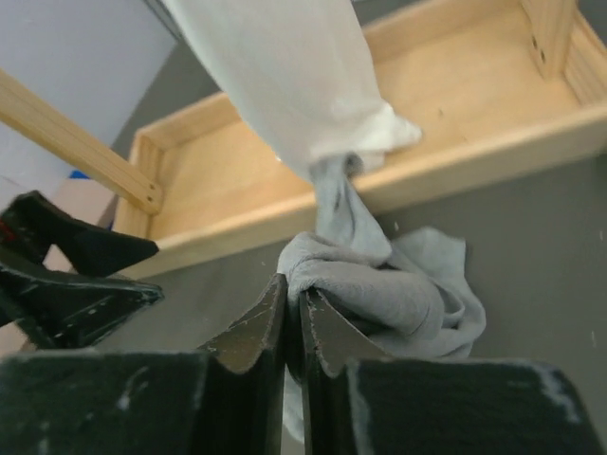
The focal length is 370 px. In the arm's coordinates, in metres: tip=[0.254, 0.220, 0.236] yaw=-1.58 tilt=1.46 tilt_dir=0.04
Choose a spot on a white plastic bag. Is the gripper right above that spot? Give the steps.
White plastic bag: at (304, 97)
Where the gripper would land: (404, 379)
Error right in the image ≈ -0.030 m
Error up in the image ≈ 0.226 m
Image right, in the arm's axes = (cos(yaw), sin(yaw)) = (cos(-1.58), sin(-1.58)) = (-0.009, -1.000)
Image up, in the arm's axes = (-sin(yaw), cos(yaw)) = (1.000, -0.009)
Move = error right · image right + error up · image up = -0.030 · (-0.009, -1.000) + 0.226 · (1.000, -0.009) = (0.226, 0.028) m
Target = tip + move = (0.254, 0.220) + (0.226, 0.028) = (0.480, 0.248) m
Length of the move = √(0.226² + 0.028²) = 0.228 m
Lined up (within 0.02 m)? 0.228 ≥ 0.02, so no
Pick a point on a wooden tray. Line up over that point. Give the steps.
Wooden tray: at (500, 80)
Where the gripper would land: (404, 379)
Error right in the image ≈ 0.150 m
Error up in the image ≈ 0.287 m
Image right, in the arm's axes = (cos(yaw), sin(yaw)) = (cos(-1.58), sin(-1.58)) = (-0.009, -1.000)
Image up, in the arm's axes = (-sin(yaw), cos(yaw)) = (1.000, -0.009)
Move = error right · image right + error up · image up = 0.150 · (-0.009, -1.000) + 0.287 · (1.000, -0.009) = (0.286, -0.153) m
Target = tip + move = (0.254, 0.220) + (0.286, -0.153) = (0.540, 0.067) m
Length of the move = √(0.286² + (-0.153)²) = 0.324 m
Lined up before moving (within 0.02 m)? 0.324 ≥ 0.02, so no
